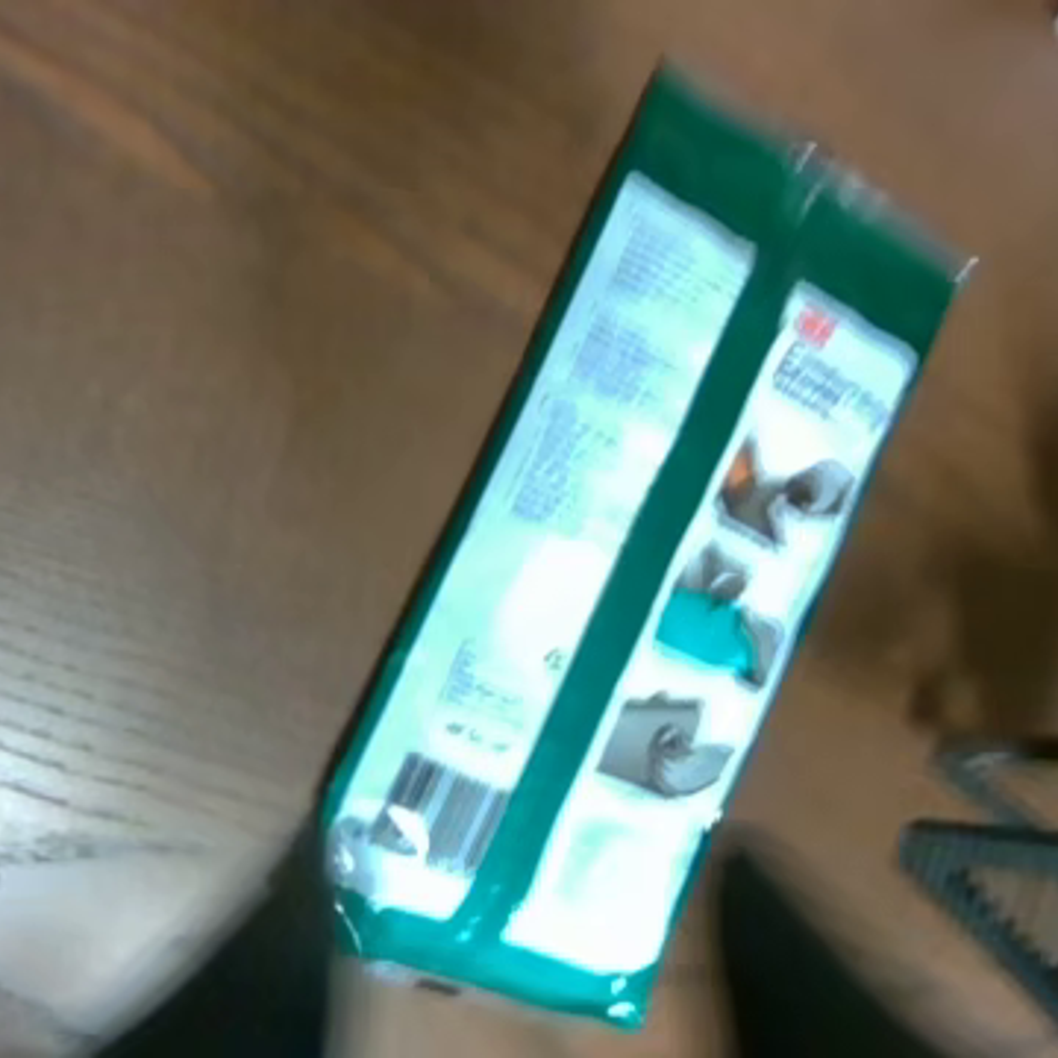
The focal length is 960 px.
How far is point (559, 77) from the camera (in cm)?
30.7
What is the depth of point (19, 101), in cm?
25.5
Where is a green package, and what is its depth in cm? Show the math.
Pixel: (603, 618)
Edges: (452, 979), (808, 150)
Size in pixels = sqrt((808 - 452)**2 + (979 - 150)**2) = 902 px
Physical size ~ 30.9 cm
Distance = focal length * physical size / size in pixels = 960 * 30.9 / 902 = 32.9 cm
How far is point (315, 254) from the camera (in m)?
0.28
